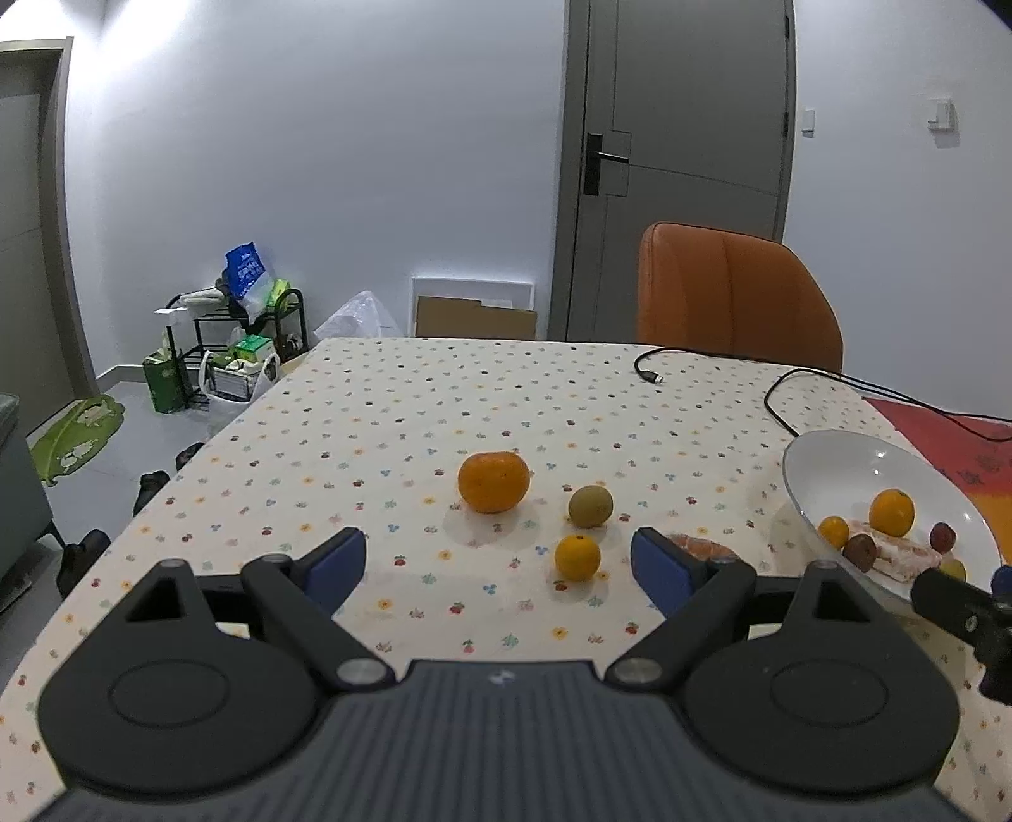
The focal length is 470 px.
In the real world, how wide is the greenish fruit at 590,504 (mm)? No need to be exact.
28
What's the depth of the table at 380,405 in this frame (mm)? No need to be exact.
412
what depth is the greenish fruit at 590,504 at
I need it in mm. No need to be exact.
277
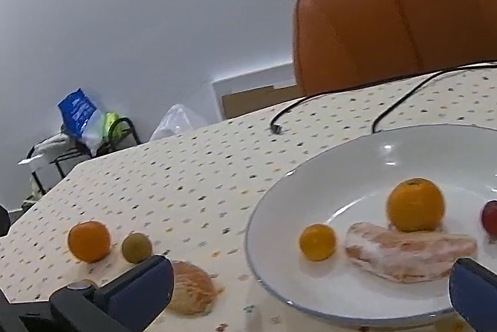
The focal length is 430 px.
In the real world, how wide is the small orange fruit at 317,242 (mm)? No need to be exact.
25
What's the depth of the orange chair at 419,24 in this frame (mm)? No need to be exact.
743
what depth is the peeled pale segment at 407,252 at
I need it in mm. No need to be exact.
240
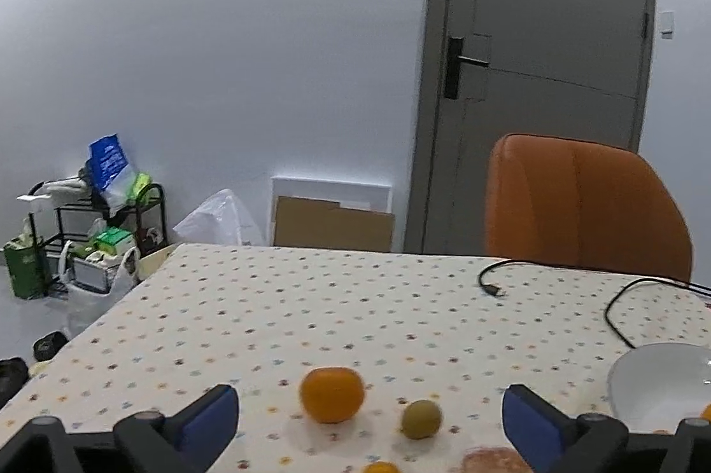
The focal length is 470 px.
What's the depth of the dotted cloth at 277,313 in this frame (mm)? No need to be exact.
444
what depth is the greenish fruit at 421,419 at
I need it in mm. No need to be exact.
297
